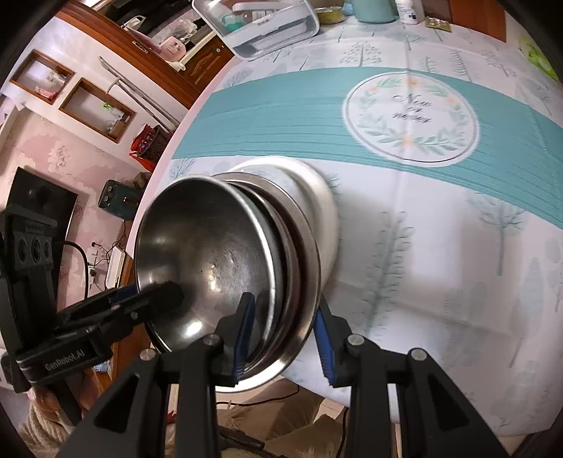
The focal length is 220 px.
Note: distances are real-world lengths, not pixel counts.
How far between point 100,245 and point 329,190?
179.4 cm

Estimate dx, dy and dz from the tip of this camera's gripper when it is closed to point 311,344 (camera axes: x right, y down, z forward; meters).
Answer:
(0.029, 0.069, 0.075)

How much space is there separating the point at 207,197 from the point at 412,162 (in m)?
0.219

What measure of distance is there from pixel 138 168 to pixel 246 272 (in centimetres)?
174.8

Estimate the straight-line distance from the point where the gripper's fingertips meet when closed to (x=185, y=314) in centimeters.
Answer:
7.7

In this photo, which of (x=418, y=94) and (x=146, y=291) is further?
(x=418, y=94)

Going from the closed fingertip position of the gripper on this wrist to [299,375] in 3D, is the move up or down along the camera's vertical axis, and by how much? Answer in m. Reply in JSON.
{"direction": "down", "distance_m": 0.105}

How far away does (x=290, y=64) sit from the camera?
360 millimetres

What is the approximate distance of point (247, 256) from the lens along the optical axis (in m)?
0.131

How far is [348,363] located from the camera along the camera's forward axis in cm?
6.8

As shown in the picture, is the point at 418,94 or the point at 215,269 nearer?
the point at 215,269

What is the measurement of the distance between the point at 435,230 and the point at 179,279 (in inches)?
9.25

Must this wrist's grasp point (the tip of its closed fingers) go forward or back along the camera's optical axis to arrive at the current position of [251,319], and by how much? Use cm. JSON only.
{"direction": "back", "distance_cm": 3.0}

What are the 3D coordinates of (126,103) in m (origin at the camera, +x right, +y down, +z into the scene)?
(-1.120, -1.000, 0.996)

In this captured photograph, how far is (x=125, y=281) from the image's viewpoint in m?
1.194

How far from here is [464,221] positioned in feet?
0.530

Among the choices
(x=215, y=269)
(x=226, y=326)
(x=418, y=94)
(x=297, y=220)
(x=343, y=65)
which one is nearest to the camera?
(x=226, y=326)

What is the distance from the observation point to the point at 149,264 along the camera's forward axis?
0.141 m

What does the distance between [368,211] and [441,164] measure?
0.110m

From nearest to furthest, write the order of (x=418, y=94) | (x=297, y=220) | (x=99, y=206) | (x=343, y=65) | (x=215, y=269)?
(x=297, y=220) → (x=215, y=269) → (x=418, y=94) → (x=343, y=65) → (x=99, y=206)

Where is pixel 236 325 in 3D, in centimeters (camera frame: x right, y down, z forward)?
(-2.0, 3.6, 8.8)

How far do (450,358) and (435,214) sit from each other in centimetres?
14.6

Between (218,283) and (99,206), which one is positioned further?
(99,206)

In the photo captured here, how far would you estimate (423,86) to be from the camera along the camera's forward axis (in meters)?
0.211

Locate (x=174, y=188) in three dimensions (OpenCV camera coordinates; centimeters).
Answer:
(-6.8, -3.4, 12.0)

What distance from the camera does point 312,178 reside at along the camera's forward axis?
233 mm

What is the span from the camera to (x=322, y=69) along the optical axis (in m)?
0.310
